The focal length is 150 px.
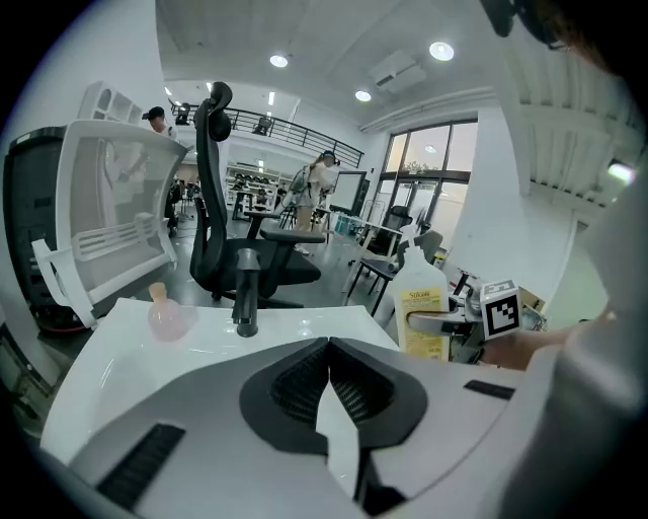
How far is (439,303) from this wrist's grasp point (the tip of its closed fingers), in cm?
21.7

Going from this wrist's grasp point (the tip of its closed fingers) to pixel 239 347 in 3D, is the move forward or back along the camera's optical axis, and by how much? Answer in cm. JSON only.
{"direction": "forward", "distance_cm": 14.4}

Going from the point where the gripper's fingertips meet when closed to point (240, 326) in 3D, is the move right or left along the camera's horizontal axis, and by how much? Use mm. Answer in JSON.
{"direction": "left", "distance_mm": 180}

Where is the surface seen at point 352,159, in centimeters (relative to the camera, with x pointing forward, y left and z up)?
(535.3, -108.4, 400.2)

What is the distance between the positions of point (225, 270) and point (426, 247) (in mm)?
1132

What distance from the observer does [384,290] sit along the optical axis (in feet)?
3.555

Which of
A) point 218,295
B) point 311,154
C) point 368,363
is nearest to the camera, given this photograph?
point 368,363

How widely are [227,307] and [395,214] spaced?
245.4 centimetres

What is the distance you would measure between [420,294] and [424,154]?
210.40 inches

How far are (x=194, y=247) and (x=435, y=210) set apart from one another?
4.608m

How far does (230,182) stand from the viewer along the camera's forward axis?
14.271ft

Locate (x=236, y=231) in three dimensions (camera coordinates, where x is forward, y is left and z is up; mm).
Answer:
(2615, 1664, 554)

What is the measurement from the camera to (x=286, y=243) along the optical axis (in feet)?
1.708

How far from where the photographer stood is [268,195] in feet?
16.068

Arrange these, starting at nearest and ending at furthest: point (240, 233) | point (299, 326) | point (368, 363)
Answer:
point (368, 363) → point (299, 326) → point (240, 233)

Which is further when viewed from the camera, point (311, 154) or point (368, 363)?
point (311, 154)

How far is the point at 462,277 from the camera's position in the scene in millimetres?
785

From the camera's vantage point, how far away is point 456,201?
289.0cm

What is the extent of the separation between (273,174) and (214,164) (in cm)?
537.4

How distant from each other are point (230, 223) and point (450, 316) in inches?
146.37

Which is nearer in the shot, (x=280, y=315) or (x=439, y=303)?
(x=439, y=303)

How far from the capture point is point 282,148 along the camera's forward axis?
439.6cm

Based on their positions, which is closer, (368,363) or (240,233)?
(368,363)

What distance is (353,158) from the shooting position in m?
5.347

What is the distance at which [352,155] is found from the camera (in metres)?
5.273

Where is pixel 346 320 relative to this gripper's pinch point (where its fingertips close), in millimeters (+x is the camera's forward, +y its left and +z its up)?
(301, -52, -114)

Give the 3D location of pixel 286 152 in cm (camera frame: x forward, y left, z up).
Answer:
(449.1, 133.2, 369.1)
